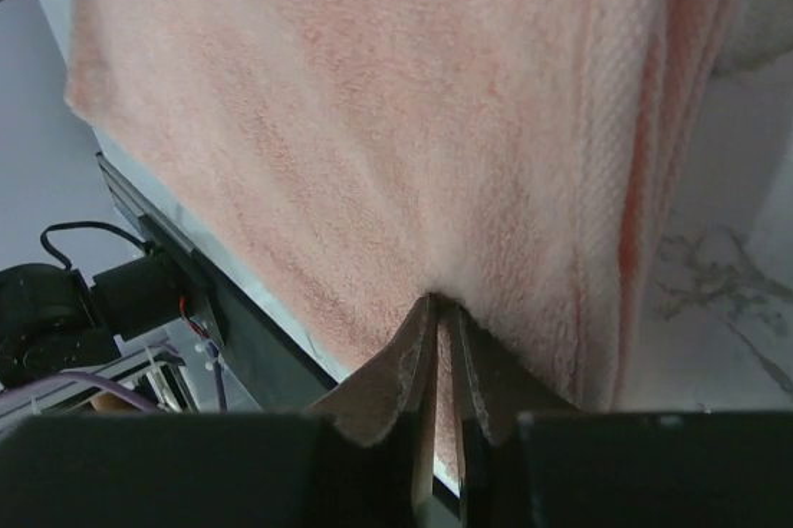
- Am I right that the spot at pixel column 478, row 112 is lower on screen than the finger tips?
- no
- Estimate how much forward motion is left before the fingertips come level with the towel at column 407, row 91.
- roughly 2.8 centimetres
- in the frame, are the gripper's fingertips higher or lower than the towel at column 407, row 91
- lower
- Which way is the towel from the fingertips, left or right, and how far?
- left: 0.8 centimetres
